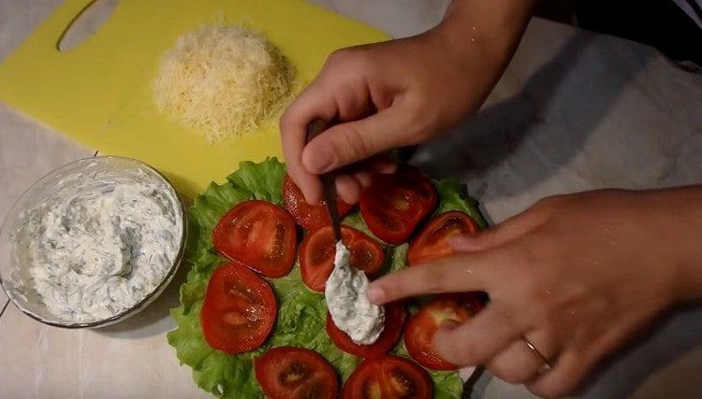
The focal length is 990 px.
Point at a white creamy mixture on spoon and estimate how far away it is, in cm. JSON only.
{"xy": [352, 301], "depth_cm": 58.8}
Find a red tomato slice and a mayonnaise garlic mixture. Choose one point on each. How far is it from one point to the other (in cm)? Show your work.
Red tomato slice: at (237, 309), depth ≈ 61.6 cm
Mayonnaise garlic mixture: at (98, 245), depth ≈ 62.7 cm
Offset across the image ≈ 9.8 cm
Depth offset = 62.7 - 61.6 = 1.1 cm
Straight-line distance = √(offset across the image² + depth offset²) = √(9.8² + 1.1²) = 9.9 cm
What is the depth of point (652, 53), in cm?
75.5
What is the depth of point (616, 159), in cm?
71.7
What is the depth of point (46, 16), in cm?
78.2
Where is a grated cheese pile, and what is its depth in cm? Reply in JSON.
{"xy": [222, 80], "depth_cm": 70.1}
